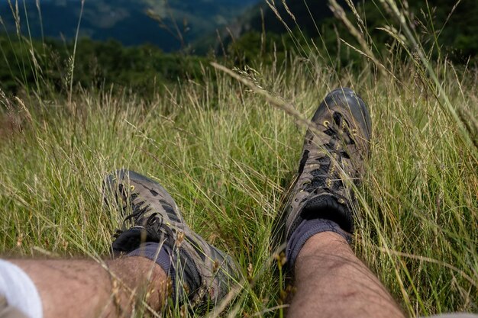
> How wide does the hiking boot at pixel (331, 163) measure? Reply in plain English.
Around 10.5cm, I'd say.
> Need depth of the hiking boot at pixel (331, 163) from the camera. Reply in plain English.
That's 122.5cm.
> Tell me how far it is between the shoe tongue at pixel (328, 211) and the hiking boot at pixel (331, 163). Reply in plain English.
Close to 13.1cm.
